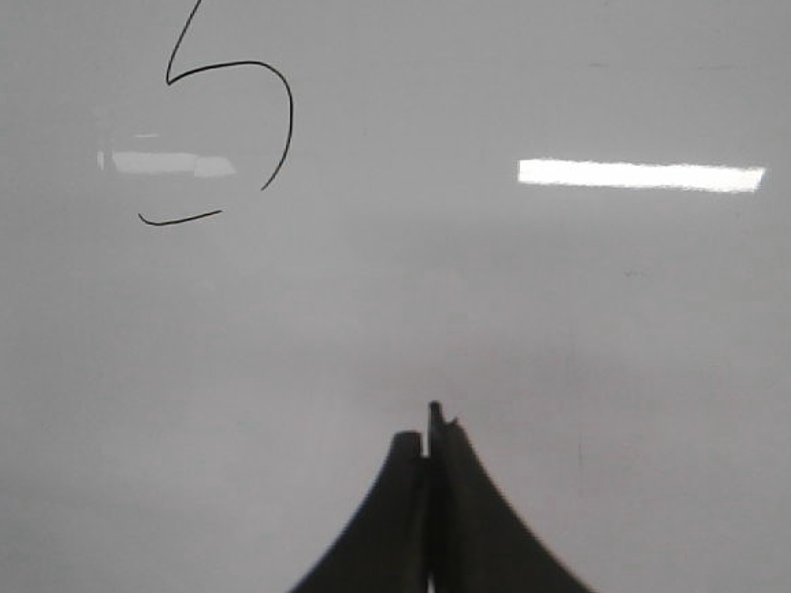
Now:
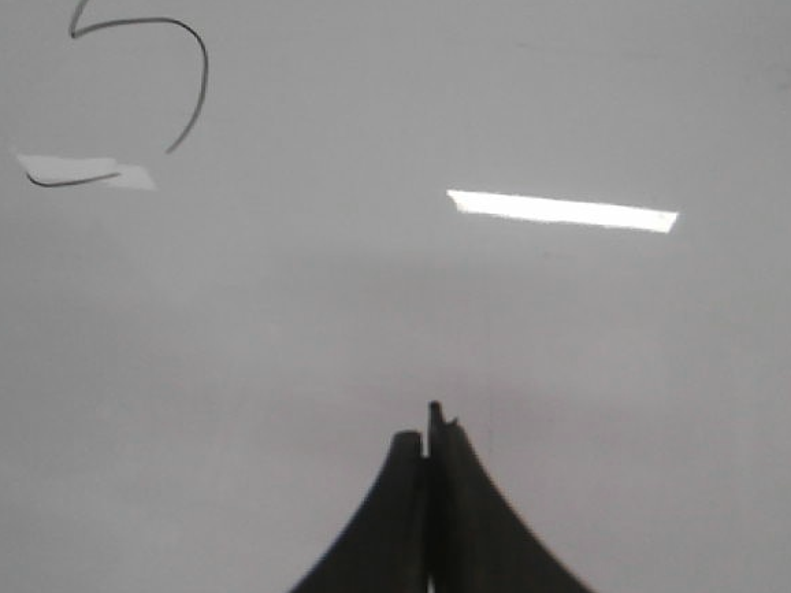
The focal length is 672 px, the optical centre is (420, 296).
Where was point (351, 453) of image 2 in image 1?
hidden
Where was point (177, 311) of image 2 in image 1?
[282, 335]
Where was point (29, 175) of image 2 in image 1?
[143, 219]
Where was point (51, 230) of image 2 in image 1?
[165, 266]
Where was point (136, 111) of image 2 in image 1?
[232, 152]
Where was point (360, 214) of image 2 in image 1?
[445, 236]
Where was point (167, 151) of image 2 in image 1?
[263, 187]
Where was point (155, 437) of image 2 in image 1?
[270, 450]
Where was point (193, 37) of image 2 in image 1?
[279, 78]
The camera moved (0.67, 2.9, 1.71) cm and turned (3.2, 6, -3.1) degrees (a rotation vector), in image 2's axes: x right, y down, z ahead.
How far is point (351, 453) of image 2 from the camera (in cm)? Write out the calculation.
Same point in image 1: hidden, so can't triangulate
Estimated depth ≈ 32.3 cm
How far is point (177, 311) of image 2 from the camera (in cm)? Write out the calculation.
Same point in image 1: (282, 335)
Lens distortion: small
Without the rotation = (282, 335) rotated by (-3.2, -6, 3.1) degrees = (203, 365)
Shift in y = 365 − 311 = 54 px
Pixels from centre = 365 − 296 = 69 px
Depth = (focal length × move down − pixels from centre × move ahead) / shift = (672 × 2.9 − 69 × 1.71) / 54 = (1948.8 − 117.99) / 54 = 1830.81 / 54 = 33.9 cm
